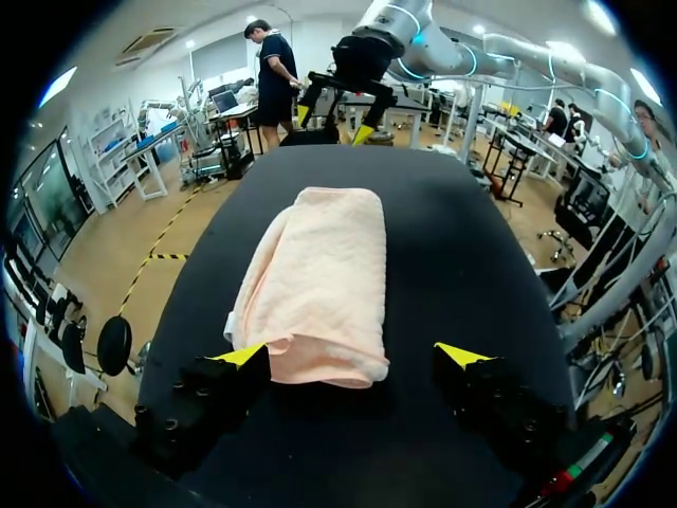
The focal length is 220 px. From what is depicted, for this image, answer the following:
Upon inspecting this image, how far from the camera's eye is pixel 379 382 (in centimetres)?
22.5

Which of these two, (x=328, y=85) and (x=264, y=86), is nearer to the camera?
(x=328, y=85)

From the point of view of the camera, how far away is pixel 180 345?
23.1 cm

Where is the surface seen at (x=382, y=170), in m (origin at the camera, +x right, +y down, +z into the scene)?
(0.092, -0.239, 0.549)

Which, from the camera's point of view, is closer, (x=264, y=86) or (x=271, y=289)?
(x=271, y=289)

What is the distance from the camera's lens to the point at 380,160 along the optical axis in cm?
59.3

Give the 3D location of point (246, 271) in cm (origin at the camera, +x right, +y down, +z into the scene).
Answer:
(-14.4, 1.3, 29.9)

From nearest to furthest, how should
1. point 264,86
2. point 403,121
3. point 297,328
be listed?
1. point 297,328
2. point 264,86
3. point 403,121

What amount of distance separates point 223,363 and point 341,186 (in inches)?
18.22

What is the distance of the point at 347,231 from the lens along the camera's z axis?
32.6 centimetres

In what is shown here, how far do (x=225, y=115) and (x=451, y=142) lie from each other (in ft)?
10.104

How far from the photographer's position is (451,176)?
0.559 m

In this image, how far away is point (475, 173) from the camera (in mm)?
2114

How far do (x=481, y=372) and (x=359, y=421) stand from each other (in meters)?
0.186

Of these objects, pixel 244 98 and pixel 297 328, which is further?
pixel 244 98

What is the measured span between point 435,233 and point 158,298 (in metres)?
1.527

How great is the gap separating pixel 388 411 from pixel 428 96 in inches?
172.56

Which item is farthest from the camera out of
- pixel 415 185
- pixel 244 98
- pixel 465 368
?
pixel 244 98

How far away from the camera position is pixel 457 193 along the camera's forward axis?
1.623ft

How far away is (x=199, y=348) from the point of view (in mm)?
233

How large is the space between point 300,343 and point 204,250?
0.283 meters

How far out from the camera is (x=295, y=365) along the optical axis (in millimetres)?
198

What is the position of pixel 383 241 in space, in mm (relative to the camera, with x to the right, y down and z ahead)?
(53, -30, 326)
